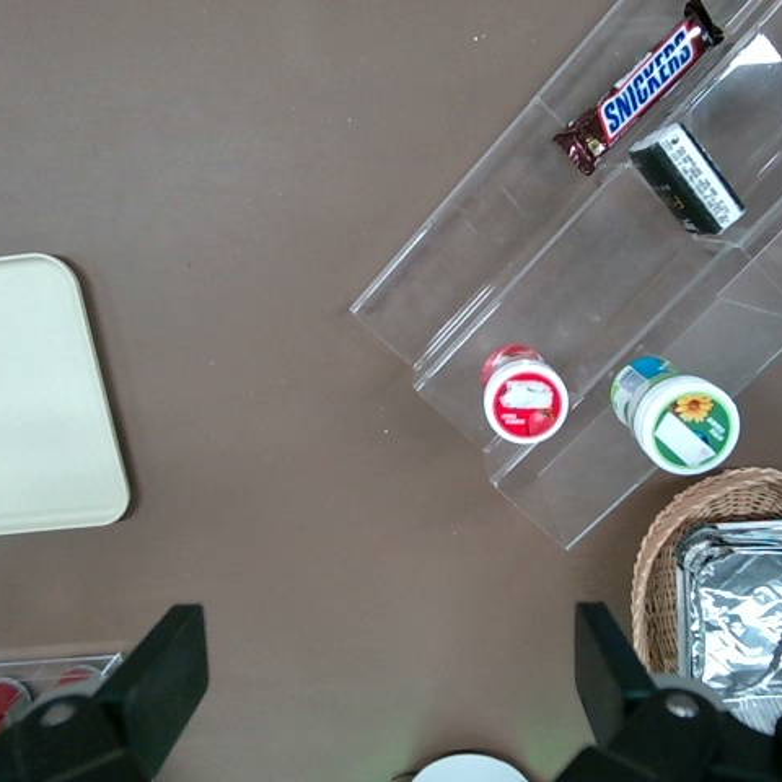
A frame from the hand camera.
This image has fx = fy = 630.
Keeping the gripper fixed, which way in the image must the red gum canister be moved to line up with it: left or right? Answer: left
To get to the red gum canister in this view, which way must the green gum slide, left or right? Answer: left
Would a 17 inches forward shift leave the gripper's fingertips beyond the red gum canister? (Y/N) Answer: Y
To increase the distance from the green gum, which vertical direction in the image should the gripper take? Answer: down
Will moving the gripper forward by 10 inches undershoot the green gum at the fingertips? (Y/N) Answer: N
